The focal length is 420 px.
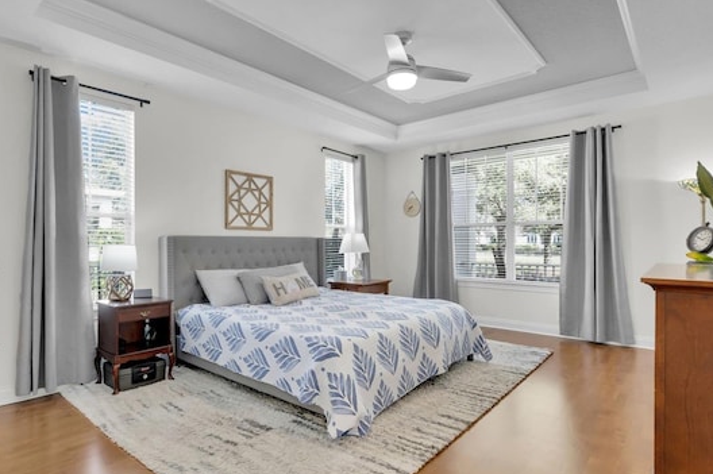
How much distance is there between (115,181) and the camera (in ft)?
12.1

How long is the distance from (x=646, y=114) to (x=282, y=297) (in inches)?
172

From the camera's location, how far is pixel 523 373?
12.2 feet

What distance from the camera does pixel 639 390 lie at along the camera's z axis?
10.9 ft

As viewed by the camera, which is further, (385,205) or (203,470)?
(385,205)

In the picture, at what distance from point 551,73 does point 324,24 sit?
2.44 metres

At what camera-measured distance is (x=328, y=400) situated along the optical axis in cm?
246

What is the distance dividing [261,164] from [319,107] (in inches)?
36.8

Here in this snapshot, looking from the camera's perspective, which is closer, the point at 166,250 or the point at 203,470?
the point at 203,470

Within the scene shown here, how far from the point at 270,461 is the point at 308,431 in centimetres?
39

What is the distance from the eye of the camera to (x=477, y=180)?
6.01 meters

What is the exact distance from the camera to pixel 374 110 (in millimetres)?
5411

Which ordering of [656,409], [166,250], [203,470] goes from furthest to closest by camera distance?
[166,250] > [203,470] > [656,409]

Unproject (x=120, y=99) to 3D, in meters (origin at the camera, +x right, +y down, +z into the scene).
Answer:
(-2.09, -1.22, 3.71)

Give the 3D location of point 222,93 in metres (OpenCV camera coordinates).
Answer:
(-1.32, -1.39, 4.13)

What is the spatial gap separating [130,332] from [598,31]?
4664 mm

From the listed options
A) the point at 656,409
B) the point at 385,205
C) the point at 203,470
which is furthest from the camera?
the point at 385,205

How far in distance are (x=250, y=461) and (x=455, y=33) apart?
331cm

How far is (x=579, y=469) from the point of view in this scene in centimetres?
219

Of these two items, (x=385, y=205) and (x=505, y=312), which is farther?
(x=385, y=205)

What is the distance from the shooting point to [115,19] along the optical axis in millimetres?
3051

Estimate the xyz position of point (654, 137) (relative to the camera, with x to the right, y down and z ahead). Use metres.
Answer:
(3.20, -1.07, 4.74)

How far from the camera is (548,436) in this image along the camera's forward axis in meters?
2.55
